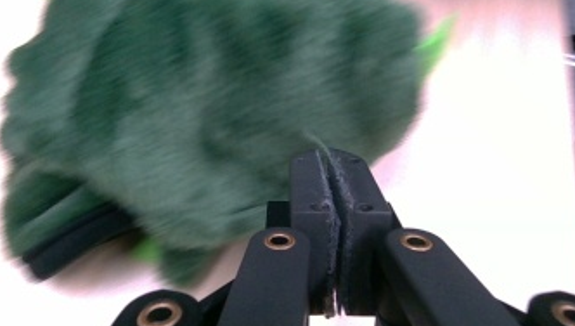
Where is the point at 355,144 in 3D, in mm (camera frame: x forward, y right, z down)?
(132, 24, -6)

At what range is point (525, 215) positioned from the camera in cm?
17.0

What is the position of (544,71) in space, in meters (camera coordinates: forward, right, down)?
(0.214, 0.149, -0.053)

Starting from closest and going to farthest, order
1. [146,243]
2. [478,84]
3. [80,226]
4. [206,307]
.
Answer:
[206,307] < [80,226] < [146,243] < [478,84]

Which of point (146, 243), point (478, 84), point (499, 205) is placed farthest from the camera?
point (478, 84)

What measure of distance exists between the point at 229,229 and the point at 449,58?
6.55 inches

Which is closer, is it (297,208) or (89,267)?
(297,208)

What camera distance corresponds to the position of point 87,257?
139 millimetres

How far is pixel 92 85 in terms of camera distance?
12.7cm

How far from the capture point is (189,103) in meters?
0.133

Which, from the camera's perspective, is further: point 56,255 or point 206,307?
point 56,255

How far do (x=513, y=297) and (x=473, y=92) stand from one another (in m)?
0.105

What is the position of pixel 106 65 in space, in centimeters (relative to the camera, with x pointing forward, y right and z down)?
(12.9, -6.2, -3.4)

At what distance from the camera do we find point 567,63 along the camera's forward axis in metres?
0.221

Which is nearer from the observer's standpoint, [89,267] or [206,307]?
[206,307]

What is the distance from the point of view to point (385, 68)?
13.6 centimetres

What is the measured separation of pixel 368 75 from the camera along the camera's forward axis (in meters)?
0.136

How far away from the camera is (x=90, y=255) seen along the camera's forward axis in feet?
0.459

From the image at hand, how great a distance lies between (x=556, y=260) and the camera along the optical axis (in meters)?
0.161

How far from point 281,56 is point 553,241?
144mm

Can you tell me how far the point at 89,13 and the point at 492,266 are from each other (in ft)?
0.579

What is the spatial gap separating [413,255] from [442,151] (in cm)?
12.6

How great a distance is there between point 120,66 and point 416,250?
4.44 inches
